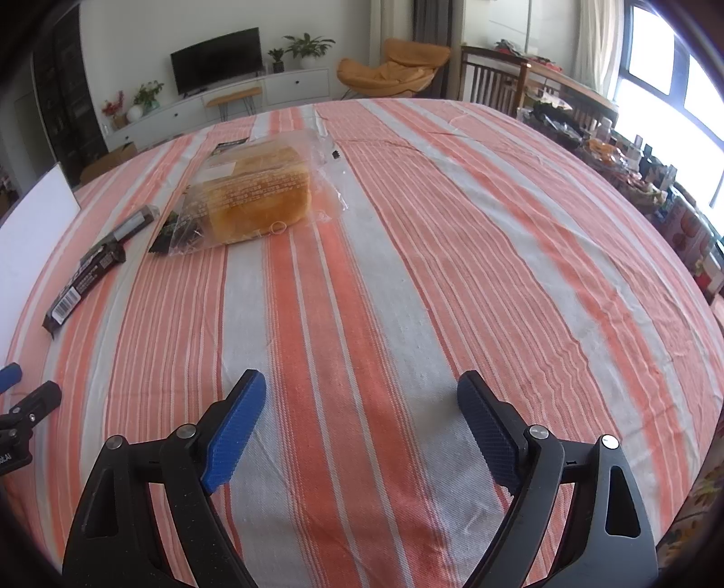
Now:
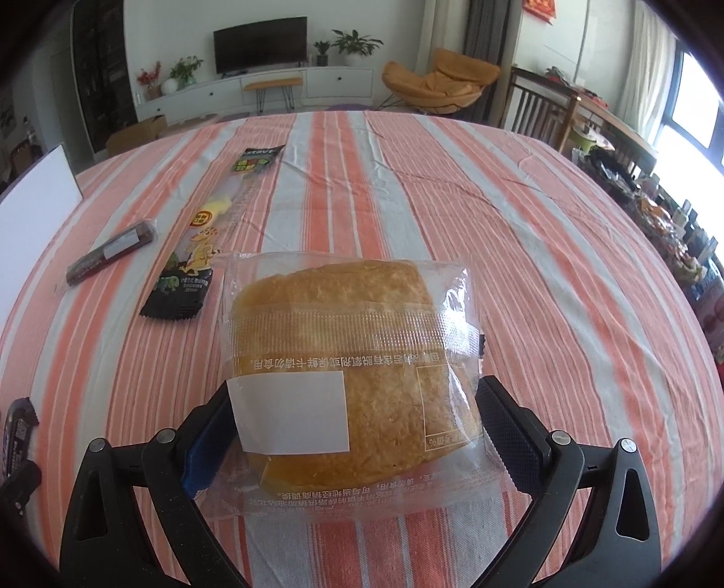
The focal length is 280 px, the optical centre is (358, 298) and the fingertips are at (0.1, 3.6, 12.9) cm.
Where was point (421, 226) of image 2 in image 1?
[354, 168]
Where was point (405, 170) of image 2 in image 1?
[343, 138]
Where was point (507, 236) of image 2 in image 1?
[427, 166]
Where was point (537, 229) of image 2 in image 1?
[457, 160]
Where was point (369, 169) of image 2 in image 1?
[315, 142]
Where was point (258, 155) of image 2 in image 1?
[228, 146]
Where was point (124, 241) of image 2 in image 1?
[131, 223]
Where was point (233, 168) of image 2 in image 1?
[210, 156]
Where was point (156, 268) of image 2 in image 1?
[158, 230]
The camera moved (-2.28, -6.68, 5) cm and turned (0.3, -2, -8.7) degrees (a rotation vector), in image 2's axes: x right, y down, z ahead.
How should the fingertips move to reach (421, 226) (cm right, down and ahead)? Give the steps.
Match in image 1: (354, 168)
Lens distortion: too large to triangulate
Depth by eye ≈ 19.1 cm
Right of the camera ≈ 4.6 cm
Down from the camera ≈ -5.1 cm
From the fingertips = (right, down, depth) - fingertips = (4.6, -5.1, 19.1) - (0.1, 3.6, 12.9) = (4.5, -8.7, 6.2) cm
Would the fingertips close on that exact spot? no
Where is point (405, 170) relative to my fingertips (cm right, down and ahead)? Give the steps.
Match in image 1: (343, 138)
Lens distortion: too large to triangulate
Depth by eye ≈ 24.4 cm
Right of the camera ≈ 4.5 cm
Down from the camera ≈ -12.2 cm
From the fingertips = (right, down, depth) - fingertips = (4.5, -12.2, 24.4) - (0.1, 3.6, 12.9) = (4.4, -15.8, 11.5) cm
Would the fingertips close on that exact spot? no
